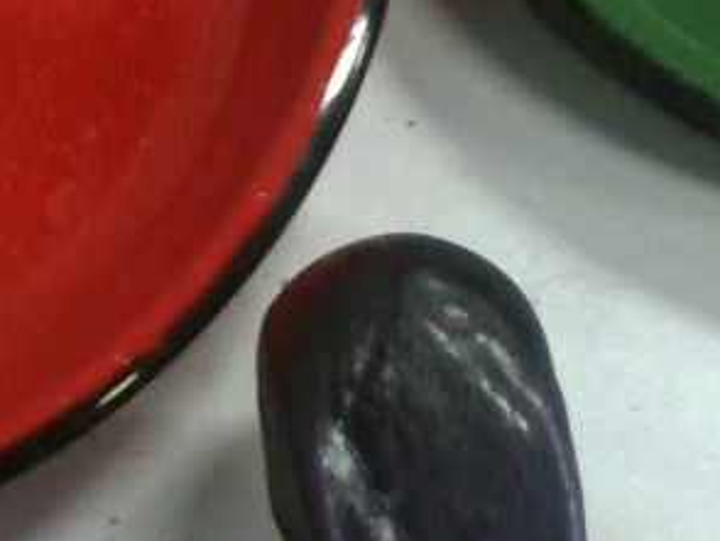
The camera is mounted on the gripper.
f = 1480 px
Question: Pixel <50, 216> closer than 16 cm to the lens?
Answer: no

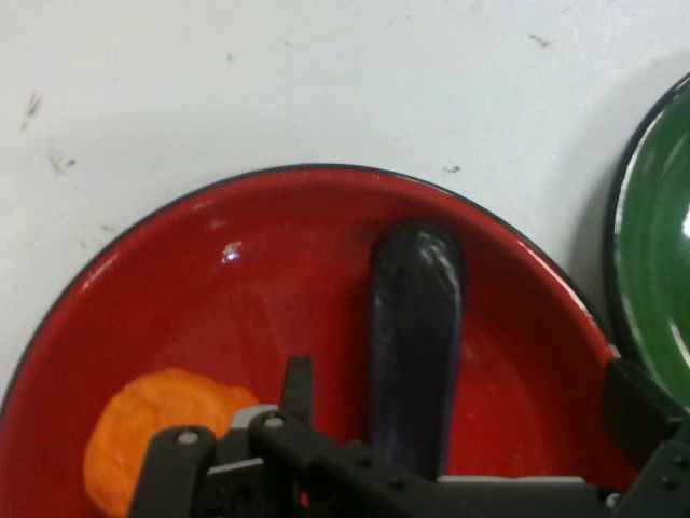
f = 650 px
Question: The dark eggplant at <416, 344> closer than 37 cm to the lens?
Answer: yes

